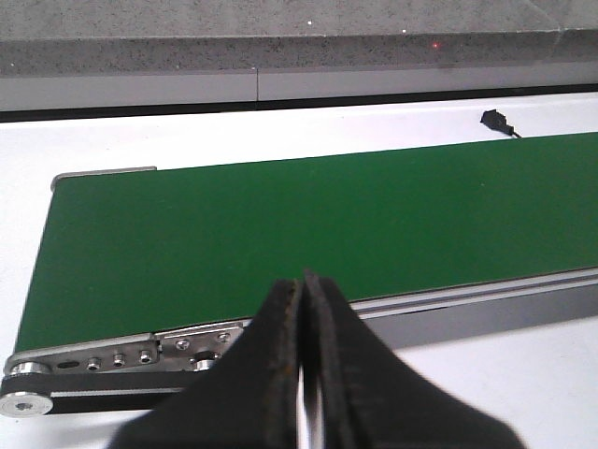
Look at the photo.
The depth of the spot at pixel [121, 259] is 31.1 cm.
Between the spot at pixel [520, 39] and the spot at pixel [499, 225], the greater distance from the camera belongs to the spot at pixel [520, 39].
From where the picture was taken, the spot at pixel [210, 174] is about 37.8 cm away.
